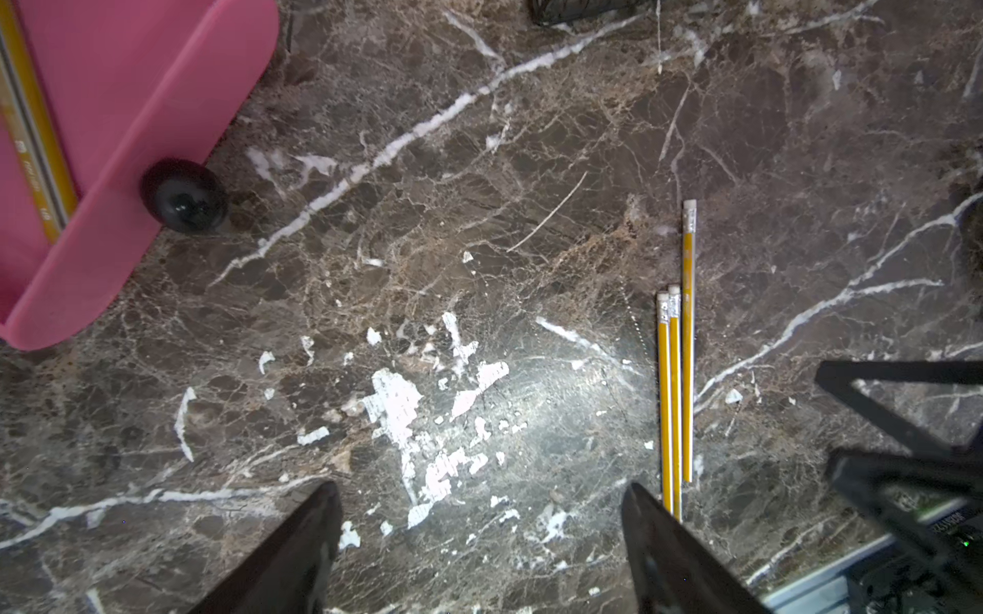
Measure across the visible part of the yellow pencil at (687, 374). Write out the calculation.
Real size ≈ 19.2 cm
Opposite edges: (686, 480), (689, 199)
Size in the image = √((689 - 686)² + (480 - 199)²) = 281 px
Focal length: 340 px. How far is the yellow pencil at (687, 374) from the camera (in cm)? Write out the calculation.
Distance = focal length · real size / size in the image = 340 · 19.2 / 281 = 23.2 cm
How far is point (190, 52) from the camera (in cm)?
13.0
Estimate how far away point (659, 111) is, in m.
0.212
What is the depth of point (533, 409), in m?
0.231
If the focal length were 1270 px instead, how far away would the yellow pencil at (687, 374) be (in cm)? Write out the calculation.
Distance = focal length · real size / size in the image = 1270 · 19.2 / 281 = 86.8 cm
